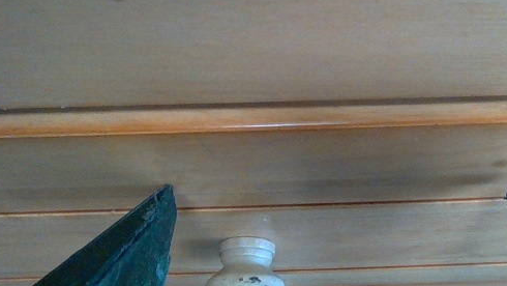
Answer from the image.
How much left-right adjustment before the fingers are lined up with the knob near (244, 274)?
25 millimetres left
Per the end effector's camera, does it need to go up or down to point at the knob near (244, 274)?
down
